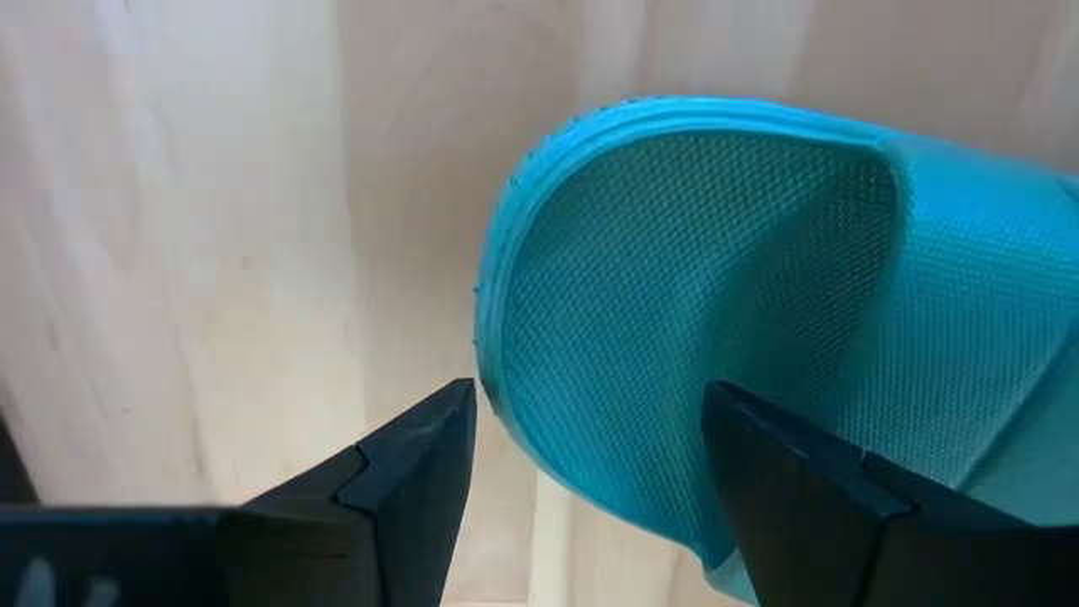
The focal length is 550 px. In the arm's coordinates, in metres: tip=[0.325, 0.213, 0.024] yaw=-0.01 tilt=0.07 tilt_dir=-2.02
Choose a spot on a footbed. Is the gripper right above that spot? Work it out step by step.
Footbed: at (675, 338)
Where the gripper would land: (594, 395)
Error right in the picture ≈ 0.016 m
Error up in the picture ≈ 0.013 m
Picture right, in the arm's axes = (cos(yaw), sin(yaw)) = (cos(-0.01), sin(-0.01)) = (1.000, -0.010)
Picture up, in the arm's axes = (-sin(yaw), cos(yaw)) = (0.010, 1.000)
Move = error right × picture right + error up × picture up = 0.016 × (1.000, -0.010) + 0.013 × (0.010, 1.000) = (0.016, 0.013) m
New position = tip + move = (0.325, 0.213) + (0.016, 0.013) = (0.341, 0.226) m
Distance to move = √(0.016² + 0.013²) = 0.021 m
Lined up (within 0.02 m)? 0.021 ≥ 0.02, so no
